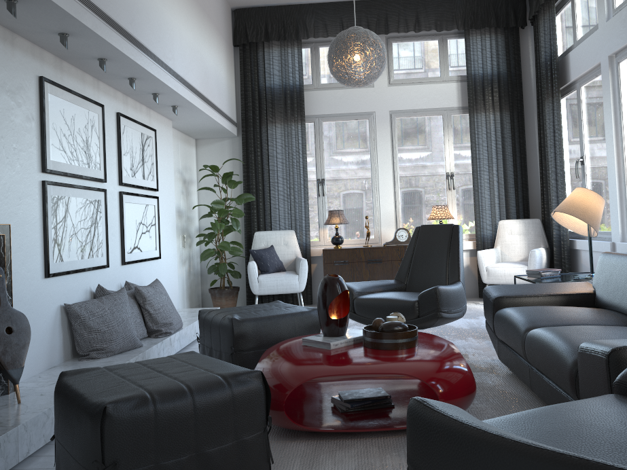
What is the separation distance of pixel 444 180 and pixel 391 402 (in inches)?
164

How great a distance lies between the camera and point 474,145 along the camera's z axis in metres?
6.37

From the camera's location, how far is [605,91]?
15.6 ft

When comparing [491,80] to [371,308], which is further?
[491,80]

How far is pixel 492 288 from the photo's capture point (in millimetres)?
3571

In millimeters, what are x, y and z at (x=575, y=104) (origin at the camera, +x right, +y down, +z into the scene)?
(2477, -1231, 5595)

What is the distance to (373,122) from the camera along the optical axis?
660cm

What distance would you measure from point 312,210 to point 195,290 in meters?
1.54

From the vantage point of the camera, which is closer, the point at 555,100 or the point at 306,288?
the point at 555,100

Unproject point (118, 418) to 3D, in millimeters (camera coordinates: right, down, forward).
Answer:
(-549, 515, 1738)

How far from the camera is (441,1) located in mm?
6349

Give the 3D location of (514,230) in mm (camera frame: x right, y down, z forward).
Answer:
(2080, -46, 6187)

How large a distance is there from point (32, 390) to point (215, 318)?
100 cm

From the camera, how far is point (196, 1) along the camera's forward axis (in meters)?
5.10

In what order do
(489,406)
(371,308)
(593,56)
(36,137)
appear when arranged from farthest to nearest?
(593,56) > (371,308) > (36,137) > (489,406)

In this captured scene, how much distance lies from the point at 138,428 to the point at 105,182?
259cm

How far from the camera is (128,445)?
1.75 m

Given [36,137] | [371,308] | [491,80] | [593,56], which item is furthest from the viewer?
[491,80]

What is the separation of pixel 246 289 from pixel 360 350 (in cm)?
416

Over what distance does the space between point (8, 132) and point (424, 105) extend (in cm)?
460

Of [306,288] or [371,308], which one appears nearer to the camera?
[371,308]

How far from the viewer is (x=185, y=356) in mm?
2337

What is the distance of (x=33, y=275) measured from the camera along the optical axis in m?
3.15
